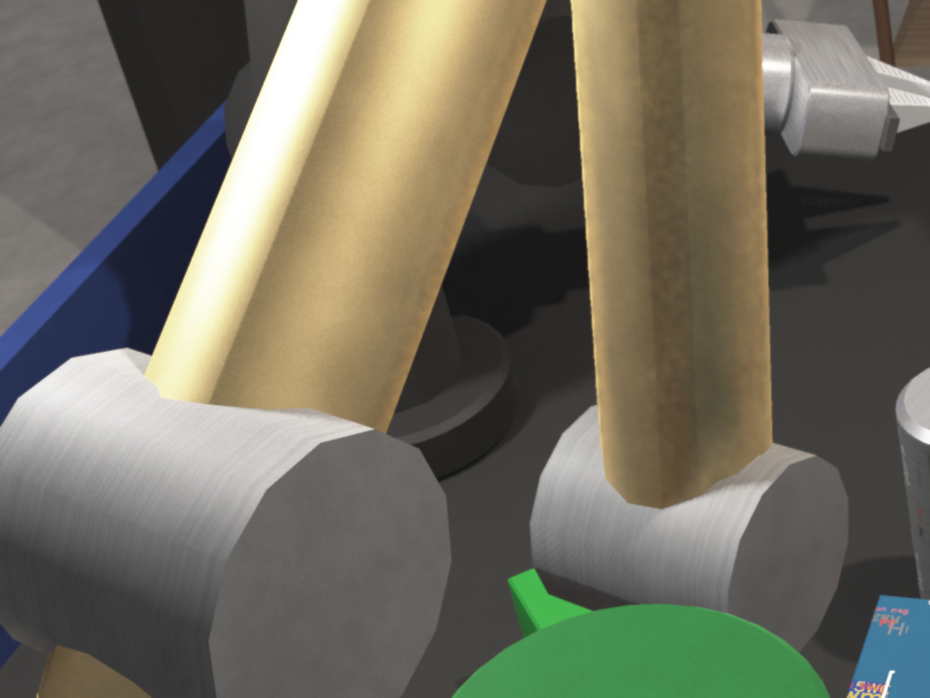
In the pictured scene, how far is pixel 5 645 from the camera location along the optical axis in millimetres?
1103

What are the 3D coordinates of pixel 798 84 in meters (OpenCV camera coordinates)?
(0.184, -0.146, 1.136)

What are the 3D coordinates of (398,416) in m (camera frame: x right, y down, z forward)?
(-0.037, 0.038, 1.147)

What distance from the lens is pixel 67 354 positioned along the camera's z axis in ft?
3.718

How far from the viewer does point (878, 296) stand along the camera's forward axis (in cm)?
119.9

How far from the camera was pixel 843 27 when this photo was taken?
1203mm

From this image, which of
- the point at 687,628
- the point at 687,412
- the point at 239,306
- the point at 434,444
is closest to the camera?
the point at 687,628

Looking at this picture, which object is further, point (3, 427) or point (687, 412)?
point (687, 412)

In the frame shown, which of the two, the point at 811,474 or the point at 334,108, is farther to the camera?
the point at 811,474

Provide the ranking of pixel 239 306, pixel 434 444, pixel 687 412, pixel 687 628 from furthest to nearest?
1. pixel 434 444
2. pixel 687 412
3. pixel 239 306
4. pixel 687 628

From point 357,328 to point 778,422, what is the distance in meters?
0.632

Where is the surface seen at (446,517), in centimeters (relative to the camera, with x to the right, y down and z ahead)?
(-0.5, 4.4, 53.2)

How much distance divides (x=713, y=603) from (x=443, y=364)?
0.420 m

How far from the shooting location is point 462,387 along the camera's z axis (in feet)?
3.794

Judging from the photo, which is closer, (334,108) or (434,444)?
(334,108)

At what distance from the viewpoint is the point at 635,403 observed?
0.754 metres

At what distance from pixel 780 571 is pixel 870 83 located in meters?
0.433

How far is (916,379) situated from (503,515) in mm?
270

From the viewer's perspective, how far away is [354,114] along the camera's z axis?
537 mm

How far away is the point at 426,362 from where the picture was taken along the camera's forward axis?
114.2 cm

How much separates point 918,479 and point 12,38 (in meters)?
2.903

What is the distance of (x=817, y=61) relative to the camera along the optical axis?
114.7 cm

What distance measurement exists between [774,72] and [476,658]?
36.9 centimetres
